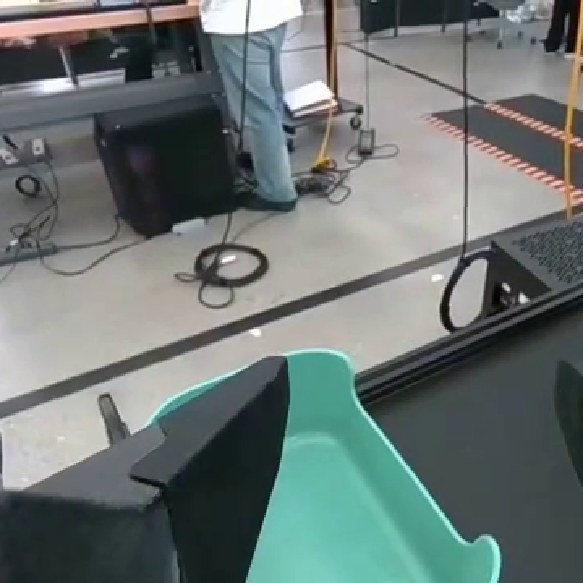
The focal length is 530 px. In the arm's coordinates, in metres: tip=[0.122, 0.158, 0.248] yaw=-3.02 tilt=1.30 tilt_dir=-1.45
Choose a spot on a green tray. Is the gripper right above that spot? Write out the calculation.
Green tray: pixel (358, 528)
Spot straight below the gripper: below the picture
Error right in the picture ≈ -0.019 m
Error up in the picture ≈ 0.122 m
Picture right, in the arm's axes = (cos(yaw), sin(yaw)) = (cos(-3.02), sin(-3.02)) = (-0.993, -0.121)
Picture up, in the arm's axes = (-sin(yaw), cos(yaw)) = (0.121, -0.993)
Move = error right · picture right + error up · picture up = -0.019 · (-0.993, -0.121) + 0.122 · (0.121, -0.993) = (0.034, -0.119) m
Target = tip + move = (0.122, 0.158) + (0.034, -0.119) = (0.156, 0.039) m
Distance to move = √(0.034² + (-0.119)²) = 0.124 m
Lined up (within 0.02 m)? 0.124 ≥ 0.02, so no
